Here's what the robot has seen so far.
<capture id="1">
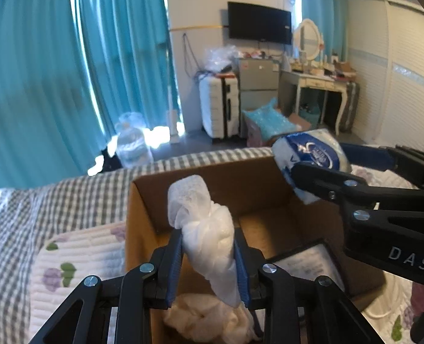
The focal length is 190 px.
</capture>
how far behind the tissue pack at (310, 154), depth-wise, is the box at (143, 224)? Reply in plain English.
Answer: The camera's distance to the box at (143, 224) is greater than its distance to the tissue pack at (310, 154) by 6.2 cm.
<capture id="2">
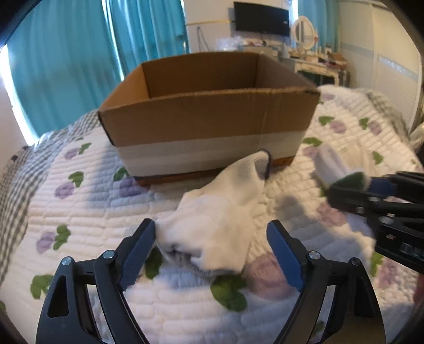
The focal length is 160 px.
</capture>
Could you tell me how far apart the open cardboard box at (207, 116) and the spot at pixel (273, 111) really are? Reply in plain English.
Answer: The distance from the open cardboard box at (207, 116) to the spot at pixel (273, 111) is 6.0 cm.
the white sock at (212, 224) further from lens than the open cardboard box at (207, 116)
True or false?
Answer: false
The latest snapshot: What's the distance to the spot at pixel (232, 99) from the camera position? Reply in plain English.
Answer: The spot at pixel (232, 99) sits 11.6 cm from the camera.
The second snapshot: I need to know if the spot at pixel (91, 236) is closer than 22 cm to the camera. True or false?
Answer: true
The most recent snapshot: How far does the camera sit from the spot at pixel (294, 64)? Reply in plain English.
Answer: The spot at pixel (294, 64) appears at a camera distance of 131.9 cm.
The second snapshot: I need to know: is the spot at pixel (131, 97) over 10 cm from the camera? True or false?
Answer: true
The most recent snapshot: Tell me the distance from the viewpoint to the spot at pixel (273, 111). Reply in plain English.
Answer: The camera sees the spot at pixel (273, 111) at a depth of 12.9 cm.
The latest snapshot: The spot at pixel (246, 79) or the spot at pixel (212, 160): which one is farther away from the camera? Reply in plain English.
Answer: Depth comparison of the spot at pixel (246, 79) and the spot at pixel (212, 160): the farther is the spot at pixel (246, 79).
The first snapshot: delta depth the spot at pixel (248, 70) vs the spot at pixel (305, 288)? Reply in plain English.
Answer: Subtracting the depth of the spot at pixel (305, 288) from that of the spot at pixel (248, 70) gives 138.4 cm.
